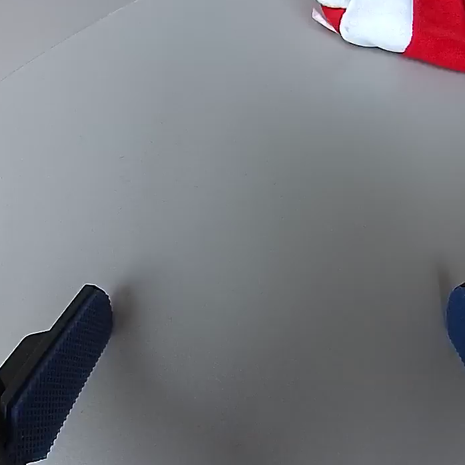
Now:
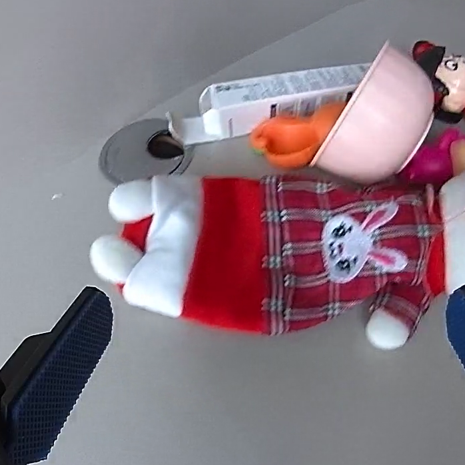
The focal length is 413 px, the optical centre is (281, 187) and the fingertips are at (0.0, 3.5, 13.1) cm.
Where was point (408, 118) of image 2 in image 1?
out of view
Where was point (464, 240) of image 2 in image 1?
out of view
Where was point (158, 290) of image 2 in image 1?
[384, 17]
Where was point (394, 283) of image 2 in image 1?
out of view
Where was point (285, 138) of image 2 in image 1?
out of view
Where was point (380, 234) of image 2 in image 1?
out of view
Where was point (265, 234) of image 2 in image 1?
out of view
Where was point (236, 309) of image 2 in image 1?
[461, 46]
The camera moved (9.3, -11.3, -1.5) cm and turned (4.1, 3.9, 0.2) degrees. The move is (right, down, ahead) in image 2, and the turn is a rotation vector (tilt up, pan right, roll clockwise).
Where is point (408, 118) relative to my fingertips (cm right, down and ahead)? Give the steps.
Same point in image 1: out of view, so can't triangulate
Depth by eye ~ 22.4 cm
Right of the camera ~ 7.2 cm
Down from the camera ~ -3.9 cm
Offset = (right, down, depth) - fingertips = (7.2, -3.9, 22.4) - (0.0, 3.5, 13.1) = (7.2, -7.4, 9.3) cm
If I closed now, would that point be between the fingertips? no
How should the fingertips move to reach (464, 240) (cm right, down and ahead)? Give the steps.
Same point in image 1: out of view, so can't triangulate
Depth by eye ~ 18.3 cm
Right of the camera ~ 8.8 cm
Down from the camera ~ 2.6 cm
Offset = (right, down, depth) - fingertips = (8.8, 2.6, 18.3) - (0.0, 3.5, 13.1) = (8.8, -0.9, 5.2) cm
If I closed now, would that point be between the fingertips? no
